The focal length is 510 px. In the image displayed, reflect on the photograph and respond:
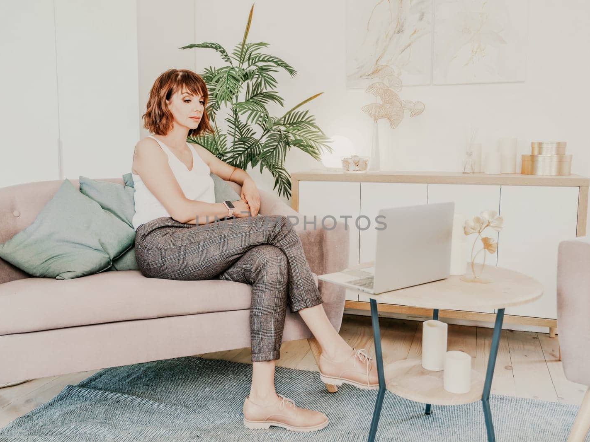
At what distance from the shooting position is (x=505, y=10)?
8.58 ft

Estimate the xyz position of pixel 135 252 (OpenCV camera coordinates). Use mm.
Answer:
(-582, 116, 1870)

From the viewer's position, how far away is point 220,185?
2.16 metres

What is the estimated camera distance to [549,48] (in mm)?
2585

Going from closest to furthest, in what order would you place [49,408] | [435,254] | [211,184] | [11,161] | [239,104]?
1. [435,254]
2. [49,408]
3. [211,184]
4. [239,104]
5. [11,161]

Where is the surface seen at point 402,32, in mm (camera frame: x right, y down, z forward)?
(580, -1018, 2776)

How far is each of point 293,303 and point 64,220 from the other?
87 cm

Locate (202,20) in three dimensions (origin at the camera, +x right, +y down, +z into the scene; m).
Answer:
(-0.57, -1.22, 3.12)

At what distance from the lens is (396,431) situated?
1.60 metres

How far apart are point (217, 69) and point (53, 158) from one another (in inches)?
41.6

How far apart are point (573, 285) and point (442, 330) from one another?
0.39 m

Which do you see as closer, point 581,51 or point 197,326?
point 197,326

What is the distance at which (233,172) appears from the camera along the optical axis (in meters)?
2.26

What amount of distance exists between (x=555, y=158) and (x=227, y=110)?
182 cm

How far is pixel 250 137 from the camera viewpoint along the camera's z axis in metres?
2.74

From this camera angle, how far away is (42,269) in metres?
1.71

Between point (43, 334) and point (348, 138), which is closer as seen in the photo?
point (43, 334)

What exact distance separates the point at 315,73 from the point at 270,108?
0.33 meters

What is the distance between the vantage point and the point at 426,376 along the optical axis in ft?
5.09

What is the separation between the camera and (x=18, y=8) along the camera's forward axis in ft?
9.29

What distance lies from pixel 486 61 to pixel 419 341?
4.82 ft

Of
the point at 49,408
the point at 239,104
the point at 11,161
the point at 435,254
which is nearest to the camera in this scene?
the point at 435,254

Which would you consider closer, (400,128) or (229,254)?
(229,254)
